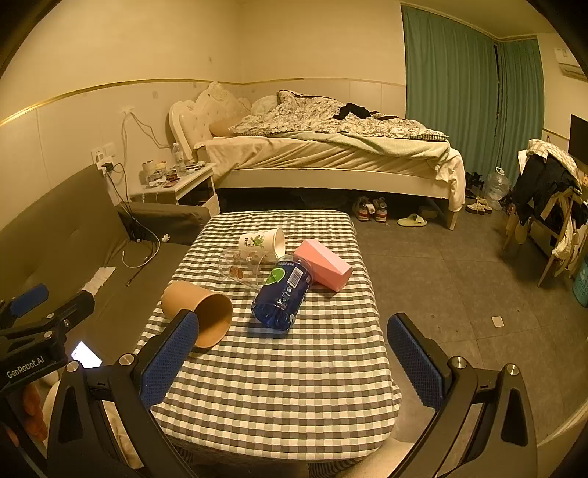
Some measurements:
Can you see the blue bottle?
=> yes
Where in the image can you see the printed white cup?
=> (263, 242)
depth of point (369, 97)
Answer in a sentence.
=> The camera is 2.23 metres from point (369, 97).
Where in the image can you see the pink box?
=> (323, 268)
